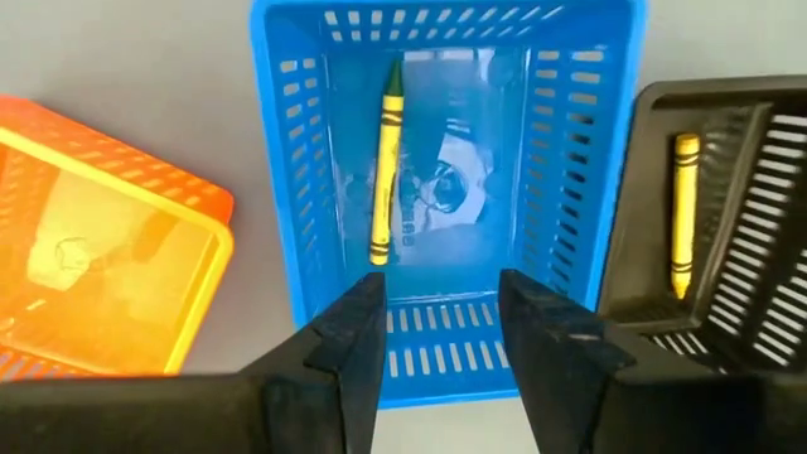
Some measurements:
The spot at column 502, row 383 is 5.2 centimetres above the tabletop.
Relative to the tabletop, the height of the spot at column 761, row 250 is 1.8 centimetres.
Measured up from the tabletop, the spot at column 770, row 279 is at 2.6 centimetres.
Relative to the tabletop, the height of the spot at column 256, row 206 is 0.0 centimetres.
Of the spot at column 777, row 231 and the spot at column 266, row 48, the spot at column 266, row 48 is higher.
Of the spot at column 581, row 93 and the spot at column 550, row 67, the spot at column 550, row 67 is lower.
